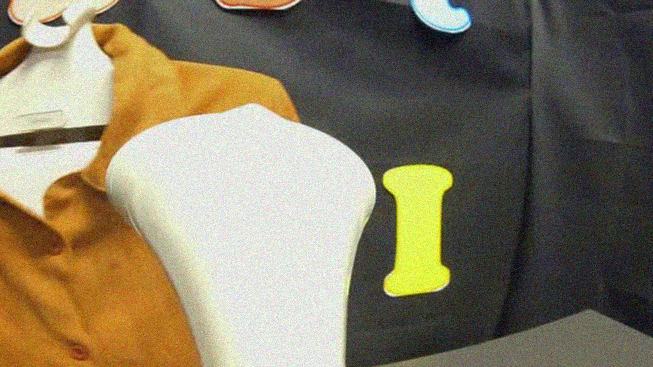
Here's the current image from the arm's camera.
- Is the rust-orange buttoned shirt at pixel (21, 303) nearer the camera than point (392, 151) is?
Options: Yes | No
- Yes
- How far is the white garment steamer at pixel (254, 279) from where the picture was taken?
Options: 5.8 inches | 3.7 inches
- 3.7 inches
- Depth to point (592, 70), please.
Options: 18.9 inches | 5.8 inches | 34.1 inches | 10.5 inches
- 34.1 inches
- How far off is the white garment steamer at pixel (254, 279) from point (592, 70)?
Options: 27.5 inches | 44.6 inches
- 44.6 inches
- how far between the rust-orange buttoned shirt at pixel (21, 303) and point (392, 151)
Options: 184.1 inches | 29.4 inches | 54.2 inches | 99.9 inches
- 29.4 inches
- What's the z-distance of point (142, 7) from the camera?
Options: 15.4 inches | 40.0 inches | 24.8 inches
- 24.8 inches
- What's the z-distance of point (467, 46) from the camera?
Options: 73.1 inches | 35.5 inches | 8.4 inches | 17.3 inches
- 35.5 inches
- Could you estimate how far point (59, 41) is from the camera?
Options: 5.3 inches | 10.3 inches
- 10.3 inches
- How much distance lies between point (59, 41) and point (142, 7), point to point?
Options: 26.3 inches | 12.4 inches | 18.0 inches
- 18.0 inches
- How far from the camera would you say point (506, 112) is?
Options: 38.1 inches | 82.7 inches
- 38.1 inches
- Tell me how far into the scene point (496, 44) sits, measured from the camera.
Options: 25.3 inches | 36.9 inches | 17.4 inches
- 36.9 inches
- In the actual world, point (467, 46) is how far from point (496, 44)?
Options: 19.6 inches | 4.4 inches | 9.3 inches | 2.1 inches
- 4.4 inches
